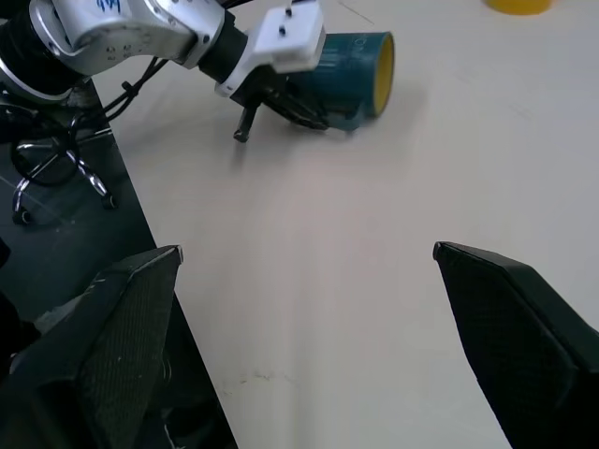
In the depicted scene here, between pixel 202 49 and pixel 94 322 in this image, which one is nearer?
pixel 94 322

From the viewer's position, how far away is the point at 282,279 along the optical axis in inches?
11.93

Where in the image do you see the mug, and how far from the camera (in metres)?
(351, 65), 0.341 metres

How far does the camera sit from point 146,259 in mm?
86

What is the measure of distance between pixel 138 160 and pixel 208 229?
0.143 meters

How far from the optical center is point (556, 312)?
6.4 cm

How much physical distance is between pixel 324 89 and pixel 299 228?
13.9cm

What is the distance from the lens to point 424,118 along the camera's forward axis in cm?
39.1

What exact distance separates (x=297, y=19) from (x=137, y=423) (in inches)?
12.09

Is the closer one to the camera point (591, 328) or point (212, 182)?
point (591, 328)

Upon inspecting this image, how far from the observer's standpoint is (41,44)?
0.286m

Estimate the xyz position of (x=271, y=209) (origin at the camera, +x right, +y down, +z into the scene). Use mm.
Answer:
(-21, -13, 350)

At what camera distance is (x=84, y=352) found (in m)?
0.056

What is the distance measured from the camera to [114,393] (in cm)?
6.2

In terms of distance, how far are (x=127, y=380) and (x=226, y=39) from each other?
0.300 metres

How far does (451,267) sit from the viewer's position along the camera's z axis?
0.312 ft

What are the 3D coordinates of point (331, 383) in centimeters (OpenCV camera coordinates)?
(2.6, 10.9, 24.9)
